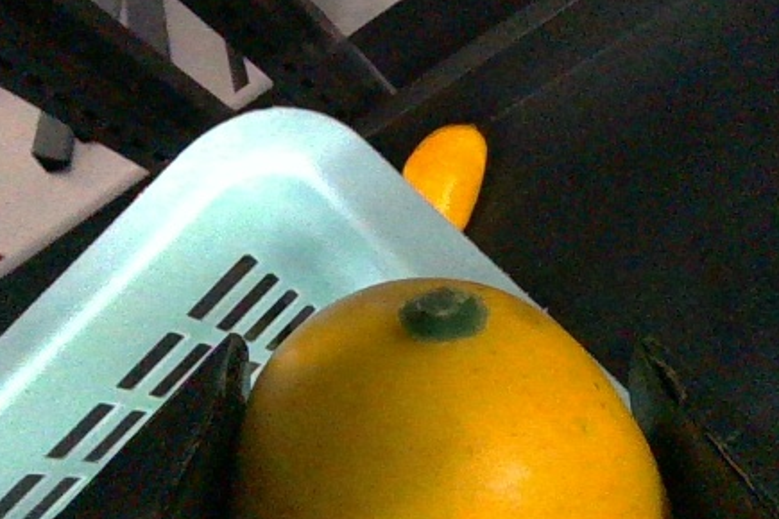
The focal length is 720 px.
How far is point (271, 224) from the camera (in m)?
0.20
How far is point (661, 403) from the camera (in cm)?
8.4
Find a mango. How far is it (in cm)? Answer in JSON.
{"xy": [439, 484], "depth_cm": 6.9}
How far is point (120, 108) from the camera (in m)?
0.58
